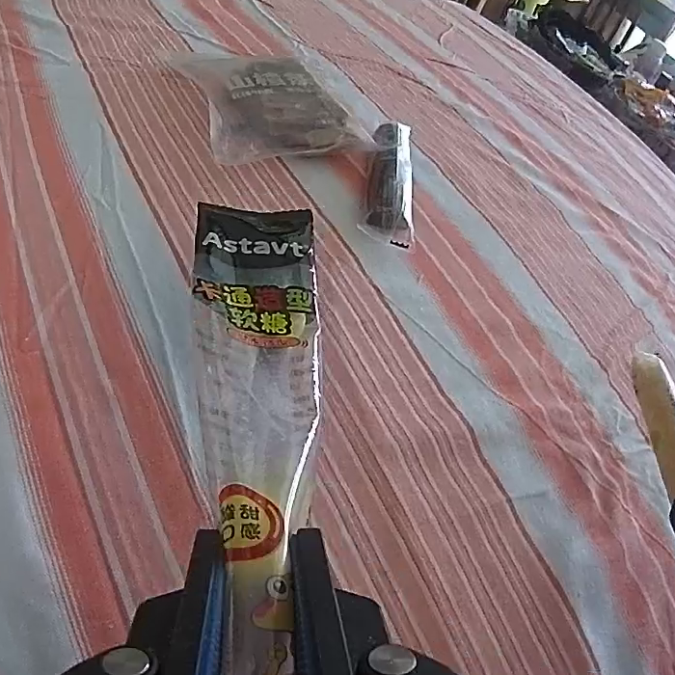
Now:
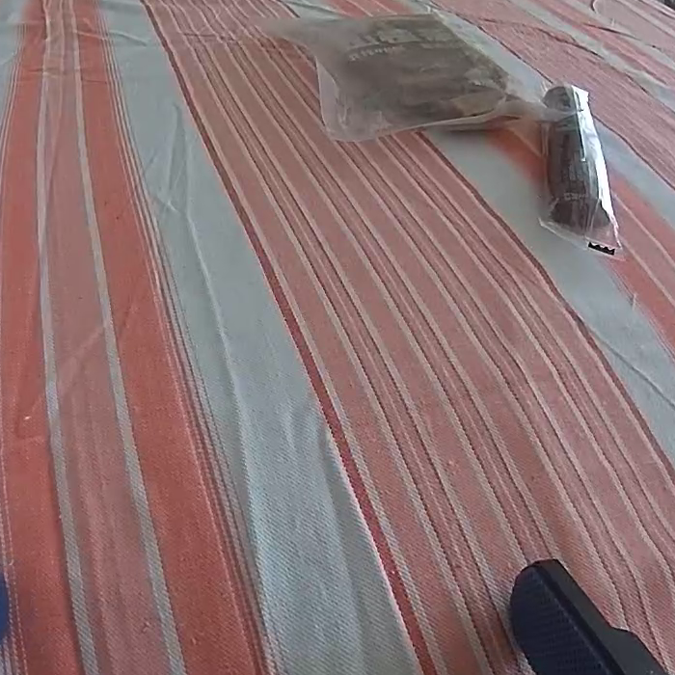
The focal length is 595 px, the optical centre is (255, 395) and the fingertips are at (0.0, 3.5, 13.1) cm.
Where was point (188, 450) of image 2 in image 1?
[135, 361]
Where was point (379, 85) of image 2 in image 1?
[252, 120]
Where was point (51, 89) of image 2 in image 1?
out of view
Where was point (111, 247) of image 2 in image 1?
[66, 231]
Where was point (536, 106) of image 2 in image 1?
[366, 141]
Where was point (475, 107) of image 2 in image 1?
[320, 141]
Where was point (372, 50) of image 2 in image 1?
[249, 91]
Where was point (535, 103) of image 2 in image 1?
[366, 139]
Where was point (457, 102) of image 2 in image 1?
[308, 136]
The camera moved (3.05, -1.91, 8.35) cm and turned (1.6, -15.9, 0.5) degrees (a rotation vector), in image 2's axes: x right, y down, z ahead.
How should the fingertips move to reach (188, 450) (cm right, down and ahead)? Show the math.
Match in image 1: (135, 361)
Lens distortion: small
With the camera's turn undone = (135, 361) rotated by (-1.6, 15.9, -0.5) degrees = (302, 378)
Parallax in x = 302 - 188 = 114 px
Pixels from centre = 302 - 255 = 47 px
Depth = (focal length * move right - pixels from centre * move ahead) / parallax = (595 * 3.05 - 47 * 8.35) / 114 = (1814.75 - 392.45) / 114 = 1422.3 / 114 = 12.5 cm
Right of the camera = (x - centre x) * depth / focal length = (188 - 255) * 12.5 / 595 = -1.4 cm
Down from the camera = (y - centre y) * depth / focal length = (450 - 395) * 12.5 / 595 = 1.2 cm
From the fingertips = (right, down, depth) - fingertips = (-1.4, 1.2, 12.5) - (0.0, 3.5, 13.1) = (-1.4, -2.3, -0.6) cm
Would the fingertips close on that exact spot? no
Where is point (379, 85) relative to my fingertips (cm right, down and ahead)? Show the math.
Match in image 1: (252, 120)
Lens distortion: too large to triangulate
Depth ≈ 19.8 cm
Right of the camera ≈ 4.6 cm
Down from the camera ≈ -11.6 cm
From the fingertips = (right, down, depth) - fingertips = (4.6, -11.6, 19.8) - (0.0, 3.5, 13.1) = (4.6, -15.1, 6.7) cm
Would the fingertips close on that exact spot? no
